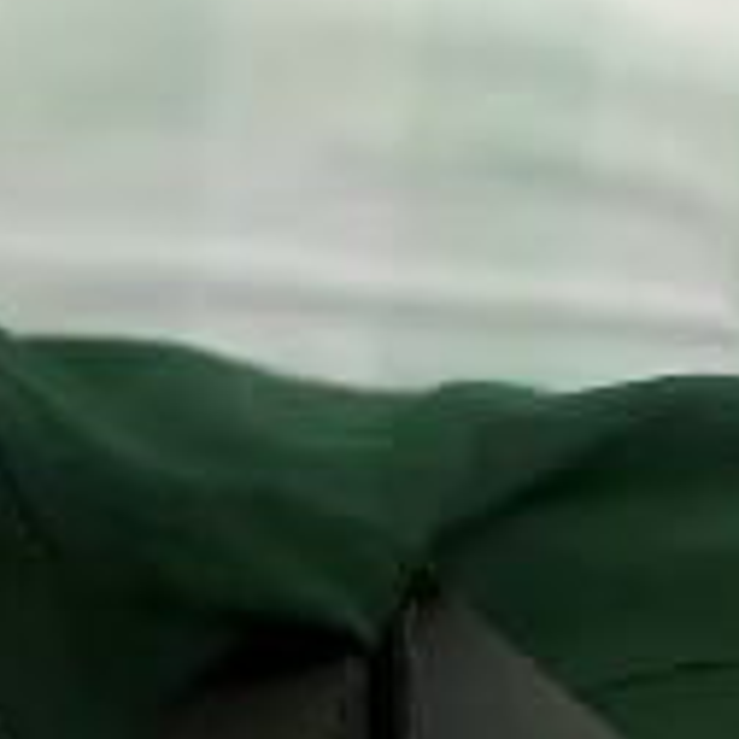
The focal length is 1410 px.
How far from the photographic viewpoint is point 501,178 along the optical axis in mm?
281

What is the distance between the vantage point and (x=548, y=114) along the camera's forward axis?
0.283 meters

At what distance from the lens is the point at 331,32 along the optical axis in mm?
265

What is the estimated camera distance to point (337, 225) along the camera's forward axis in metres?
0.270

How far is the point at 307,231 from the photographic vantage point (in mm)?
268

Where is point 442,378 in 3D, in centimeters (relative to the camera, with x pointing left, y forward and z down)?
(-1.5, 28.2, 0.2)

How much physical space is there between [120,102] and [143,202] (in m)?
0.018

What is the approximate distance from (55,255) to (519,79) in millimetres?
97

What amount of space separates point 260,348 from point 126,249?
32 millimetres

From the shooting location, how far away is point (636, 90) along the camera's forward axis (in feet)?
0.948

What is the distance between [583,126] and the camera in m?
0.286

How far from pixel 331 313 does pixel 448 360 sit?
0.027 m

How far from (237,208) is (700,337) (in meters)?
0.105

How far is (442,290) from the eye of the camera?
0.915 feet

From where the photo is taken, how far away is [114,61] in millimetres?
252

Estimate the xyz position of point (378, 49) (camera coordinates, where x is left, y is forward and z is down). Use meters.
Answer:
(-0.002, 0.269, -0.061)

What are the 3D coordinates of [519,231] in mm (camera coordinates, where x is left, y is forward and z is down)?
(-30, 283, -28)

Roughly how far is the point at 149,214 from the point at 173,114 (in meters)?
0.019
